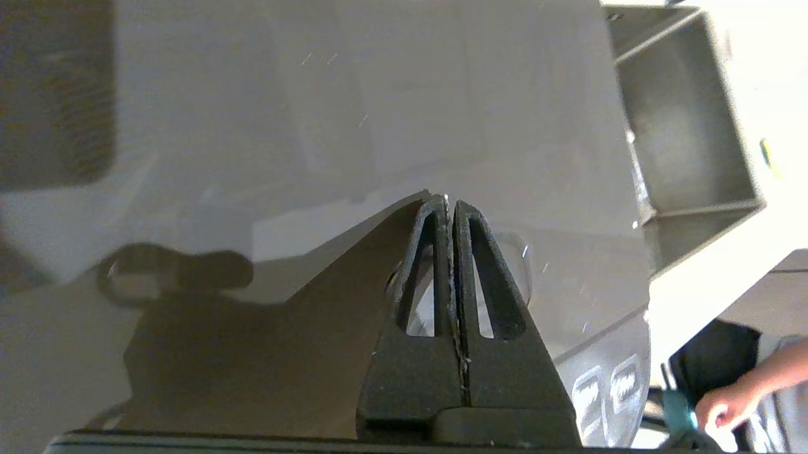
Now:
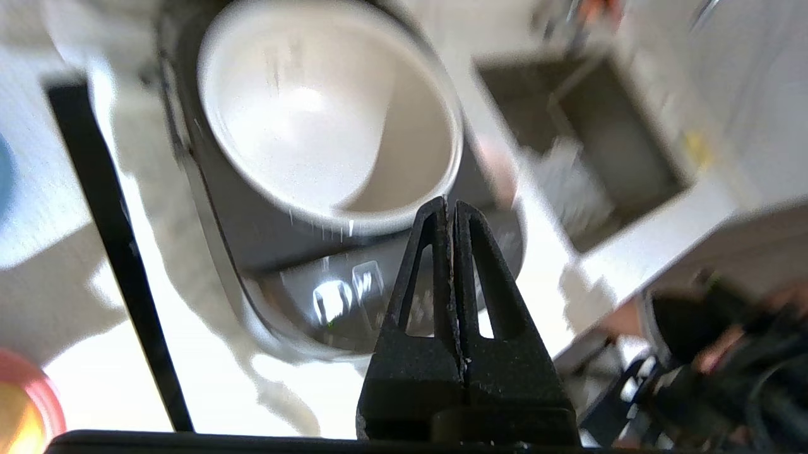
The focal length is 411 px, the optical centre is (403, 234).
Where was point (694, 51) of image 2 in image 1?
out of view
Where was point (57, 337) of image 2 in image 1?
out of view
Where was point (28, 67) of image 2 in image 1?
out of view
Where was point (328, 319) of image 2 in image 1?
out of view
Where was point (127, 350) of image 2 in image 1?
out of view
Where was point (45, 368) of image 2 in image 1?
out of view
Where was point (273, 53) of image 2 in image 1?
out of view
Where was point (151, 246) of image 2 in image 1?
out of view
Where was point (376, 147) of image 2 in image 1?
hidden
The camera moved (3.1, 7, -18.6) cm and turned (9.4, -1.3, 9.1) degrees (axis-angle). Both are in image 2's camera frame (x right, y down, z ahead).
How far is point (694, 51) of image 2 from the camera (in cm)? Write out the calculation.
Match in image 1: out of view, so can't triangulate
Depth ≈ 95.1 cm
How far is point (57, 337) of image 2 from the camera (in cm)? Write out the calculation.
Match in image 1: out of view, so can't triangulate
Depth ≈ 34.5 cm
